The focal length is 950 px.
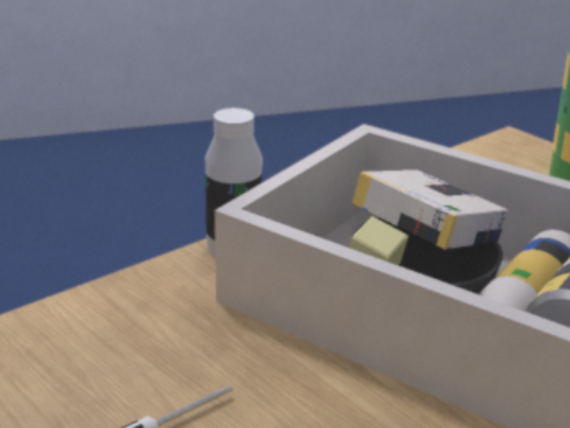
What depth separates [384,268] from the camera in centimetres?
59.7

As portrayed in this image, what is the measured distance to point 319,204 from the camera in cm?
75.5

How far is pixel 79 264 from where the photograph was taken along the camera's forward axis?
2.515 metres

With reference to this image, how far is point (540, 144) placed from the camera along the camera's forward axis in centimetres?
96.6

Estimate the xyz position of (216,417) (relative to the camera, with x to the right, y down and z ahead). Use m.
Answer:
(-0.042, 0.124, 0.582)

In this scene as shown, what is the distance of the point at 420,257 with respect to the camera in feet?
2.395

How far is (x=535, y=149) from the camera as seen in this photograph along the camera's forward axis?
954 mm

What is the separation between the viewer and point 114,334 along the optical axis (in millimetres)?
656

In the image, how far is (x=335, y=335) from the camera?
637 millimetres

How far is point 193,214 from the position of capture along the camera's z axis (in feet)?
9.132

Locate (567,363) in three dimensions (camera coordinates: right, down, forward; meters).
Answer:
(0.159, 0.083, 0.539)

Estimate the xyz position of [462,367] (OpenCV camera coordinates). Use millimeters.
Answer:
(108, 93, 584)
